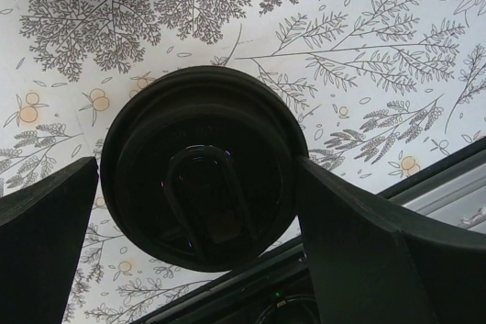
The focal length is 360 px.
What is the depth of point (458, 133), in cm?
26.3
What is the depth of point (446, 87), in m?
0.253
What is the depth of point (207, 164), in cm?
13.8
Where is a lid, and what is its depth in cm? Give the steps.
Position in the image: (199, 173)
Edge pixels: (182, 266), (222, 67)
Size in the image = √((222 − 182)² + (266 − 67)²) = 203 px
Physical size ≈ 8.7 cm
Distance = focal length × physical size / size in the image = 360 × 8.7 / 203 = 15.4 cm
